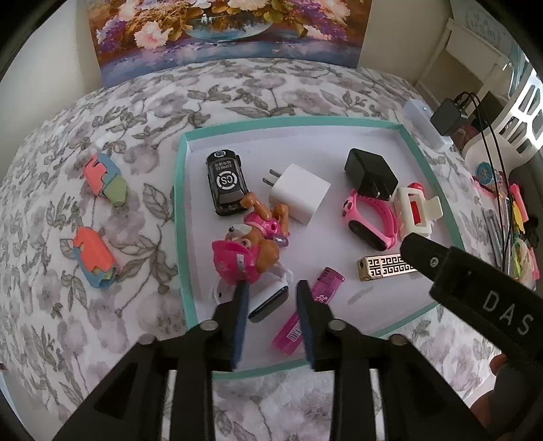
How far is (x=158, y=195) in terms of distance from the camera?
197mm

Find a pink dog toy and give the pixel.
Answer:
(247, 247)

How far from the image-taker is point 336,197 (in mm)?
205

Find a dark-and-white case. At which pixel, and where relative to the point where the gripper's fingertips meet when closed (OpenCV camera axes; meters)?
(267, 301), offset (-0.002, 0.012, 0.007)

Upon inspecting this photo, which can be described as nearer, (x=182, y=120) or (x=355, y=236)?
(x=355, y=236)

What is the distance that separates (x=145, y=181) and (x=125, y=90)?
0.292 metres

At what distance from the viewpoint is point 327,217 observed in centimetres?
19.7

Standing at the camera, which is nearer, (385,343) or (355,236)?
(385,343)

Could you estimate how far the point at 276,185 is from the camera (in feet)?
0.571

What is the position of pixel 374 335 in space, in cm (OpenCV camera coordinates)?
(9.2, 9.1, 15.3)

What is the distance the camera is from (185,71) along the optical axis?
291mm

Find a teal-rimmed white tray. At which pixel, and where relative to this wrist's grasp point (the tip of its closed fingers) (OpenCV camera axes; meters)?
[179,189], offset (-0.082, -0.074, 0.043)

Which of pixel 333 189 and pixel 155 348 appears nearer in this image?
pixel 155 348

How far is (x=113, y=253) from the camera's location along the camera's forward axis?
0.173 metres

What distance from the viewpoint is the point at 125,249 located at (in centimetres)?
17.5

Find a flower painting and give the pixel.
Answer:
[223,30]

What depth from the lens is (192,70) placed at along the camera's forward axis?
29.3 cm

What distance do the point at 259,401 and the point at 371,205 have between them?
22.1 cm

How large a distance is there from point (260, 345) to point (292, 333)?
0.030 m

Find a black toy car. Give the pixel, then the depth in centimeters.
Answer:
(225, 181), 17.1 centimeters

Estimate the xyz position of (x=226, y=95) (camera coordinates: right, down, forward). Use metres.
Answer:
(-0.066, -0.208, 0.259)

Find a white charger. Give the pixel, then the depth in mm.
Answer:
[300, 191], 174 mm

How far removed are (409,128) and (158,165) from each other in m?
0.393
